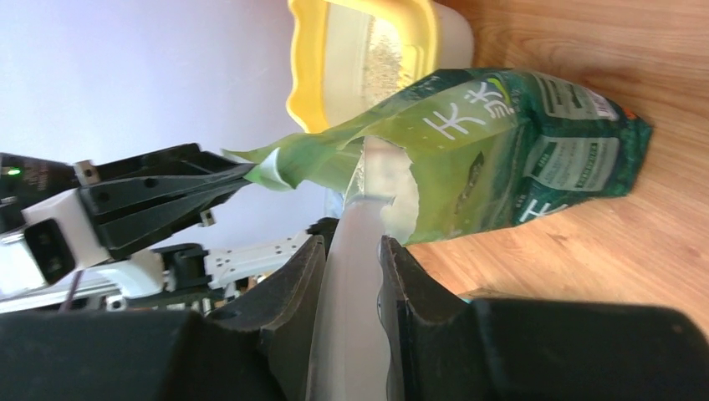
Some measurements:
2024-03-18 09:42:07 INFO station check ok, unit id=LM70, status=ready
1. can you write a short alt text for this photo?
robot grippers working around a green bag on a wood-grain surface.
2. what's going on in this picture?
a wrist camera view shows a green bag lying on a wood-look surface, with a whitish translucent tool at its clear window, another black gripper at the bag's end, and a yellow-rimmed container behind it.
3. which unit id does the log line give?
LM70
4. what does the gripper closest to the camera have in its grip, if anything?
it's holding a whitish, translucent scoop-like tool.
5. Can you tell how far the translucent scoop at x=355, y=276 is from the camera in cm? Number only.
12.5
